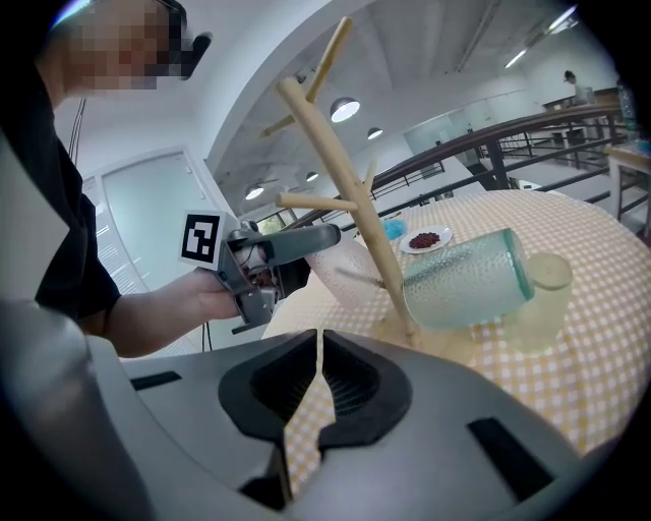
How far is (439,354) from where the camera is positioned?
14.9cm

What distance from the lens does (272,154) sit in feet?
13.684

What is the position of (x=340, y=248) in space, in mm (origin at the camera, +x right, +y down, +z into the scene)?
(21, -9, 181)

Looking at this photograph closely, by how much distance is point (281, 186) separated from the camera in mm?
4389

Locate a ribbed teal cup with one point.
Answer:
(467,277)

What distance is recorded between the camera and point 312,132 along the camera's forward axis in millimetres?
101

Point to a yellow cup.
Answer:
(541,298)

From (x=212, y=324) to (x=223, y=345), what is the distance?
8.79 inches

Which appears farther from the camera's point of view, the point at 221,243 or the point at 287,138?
the point at 287,138

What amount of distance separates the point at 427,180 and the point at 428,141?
1.526 meters

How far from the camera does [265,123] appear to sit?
283.5cm

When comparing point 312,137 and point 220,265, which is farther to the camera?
point 220,265

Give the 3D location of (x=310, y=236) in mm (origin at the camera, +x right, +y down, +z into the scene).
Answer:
(-12, -20, 154)

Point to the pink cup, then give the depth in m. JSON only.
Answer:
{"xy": [341, 268], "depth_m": 0.180}

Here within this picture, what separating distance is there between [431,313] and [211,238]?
0.756 ft

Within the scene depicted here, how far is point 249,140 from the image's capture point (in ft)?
10.167

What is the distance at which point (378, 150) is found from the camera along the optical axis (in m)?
5.197

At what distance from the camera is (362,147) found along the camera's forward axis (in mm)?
5388

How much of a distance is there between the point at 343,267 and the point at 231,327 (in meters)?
1.541

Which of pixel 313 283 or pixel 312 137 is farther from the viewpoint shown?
pixel 313 283
